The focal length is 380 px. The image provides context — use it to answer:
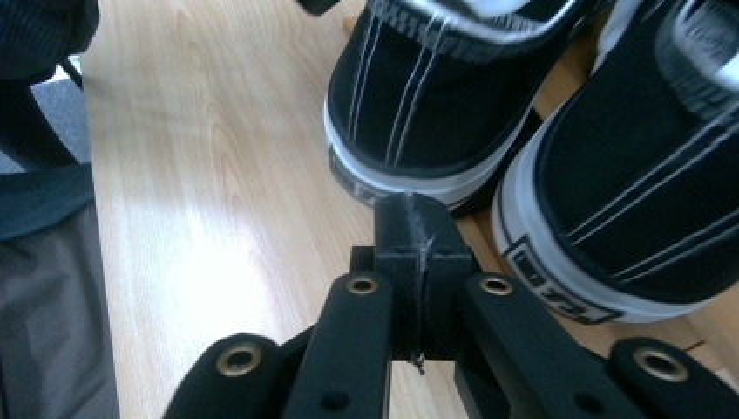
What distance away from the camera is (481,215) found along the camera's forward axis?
1.146 ft

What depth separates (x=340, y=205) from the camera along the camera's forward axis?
1.179ft

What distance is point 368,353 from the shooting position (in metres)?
0.058

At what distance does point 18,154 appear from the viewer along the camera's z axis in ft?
1.643

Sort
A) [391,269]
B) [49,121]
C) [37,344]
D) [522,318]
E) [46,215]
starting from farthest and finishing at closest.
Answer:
1. [49,121]
2. [46,215]
3. [37,344]
4. [391,269]
5. [522,318]

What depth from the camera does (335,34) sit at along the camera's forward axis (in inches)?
17.62

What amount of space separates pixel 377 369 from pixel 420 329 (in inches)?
1.31

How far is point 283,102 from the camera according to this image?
407 mm

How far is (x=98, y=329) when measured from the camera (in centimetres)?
35.2

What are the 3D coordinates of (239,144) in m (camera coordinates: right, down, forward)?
(-0.131, -0.068, 0.386)

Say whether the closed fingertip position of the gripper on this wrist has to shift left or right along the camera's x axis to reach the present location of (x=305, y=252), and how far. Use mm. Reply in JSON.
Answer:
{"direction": "left", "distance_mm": 65}

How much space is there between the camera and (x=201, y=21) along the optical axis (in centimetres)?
45.4

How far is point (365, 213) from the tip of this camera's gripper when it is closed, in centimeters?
24.4

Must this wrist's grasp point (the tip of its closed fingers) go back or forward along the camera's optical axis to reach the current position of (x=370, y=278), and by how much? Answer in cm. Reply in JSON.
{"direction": "back", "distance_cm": 3.4}

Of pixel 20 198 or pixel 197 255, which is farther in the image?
pixel 20 198

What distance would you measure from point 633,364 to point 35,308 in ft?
1.475

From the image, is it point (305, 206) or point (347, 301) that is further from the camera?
point (305, 206)

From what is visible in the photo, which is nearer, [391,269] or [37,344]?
[391,269]

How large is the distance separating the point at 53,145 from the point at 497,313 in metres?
0.650

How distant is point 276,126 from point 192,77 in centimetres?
12.0

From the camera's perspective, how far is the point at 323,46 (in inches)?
17.30

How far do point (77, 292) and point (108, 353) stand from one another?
6.7 cm

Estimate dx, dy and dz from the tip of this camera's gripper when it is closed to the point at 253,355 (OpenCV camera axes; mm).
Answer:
(-27, 15, -53)

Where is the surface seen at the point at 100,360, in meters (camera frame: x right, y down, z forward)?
(-0.246, 0.138, 0.344)

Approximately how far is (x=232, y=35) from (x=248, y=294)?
0.310m

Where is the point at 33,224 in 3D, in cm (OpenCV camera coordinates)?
(-32.8, 1.4, 36.9)

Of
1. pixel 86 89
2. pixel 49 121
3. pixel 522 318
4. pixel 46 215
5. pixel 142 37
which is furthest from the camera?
pixel 49 121
